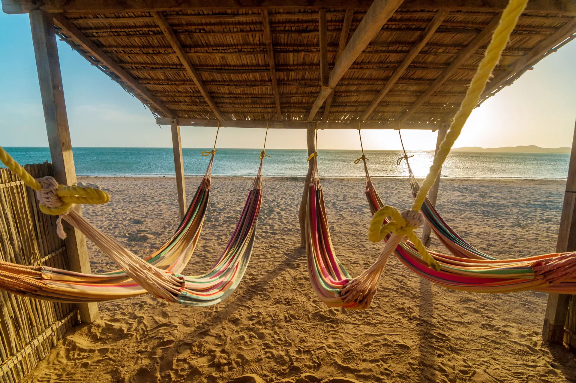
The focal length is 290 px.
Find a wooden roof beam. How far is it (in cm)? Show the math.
Position in the image: (296, 124)
Endpoints: (156, 122), (439, 127)
Size in pixels = √((439 − 156)² + (127 − 122)²) = 283 px
Actual size ≈ 388.6 cm
Distance = focal length × actual size ÷ size in pixels = 290 × 388.6 ÷ 283 = 398.2 cm
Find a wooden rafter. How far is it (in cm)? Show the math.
Position in the image: (112, 65)
Endpoints: (53, 15), (172, 116)
Size in pixels = √((172 − 53)² + (116 − 15)²) = 156 px
Actual size ≈ 151.2 cm
Distance = focal length × actual size ÷ size in pixels = 290 × 151.2 ÷ 156 = 281.1 cm
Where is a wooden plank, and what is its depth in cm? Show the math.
Position in the image: (59, 137)
Endpoints: (38, 10), (89, 322)
Size in pixels = √((89 − 38)² + (322 − 10)²) = 316 px
Actual size ≈ 245.1 cm
Distance = focal length × actual size ÷ size in pixels = 290 × 245.1 ÷ 316 = 224.9 cm
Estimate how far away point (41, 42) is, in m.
2.14
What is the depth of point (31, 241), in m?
2.23
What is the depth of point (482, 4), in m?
2.21
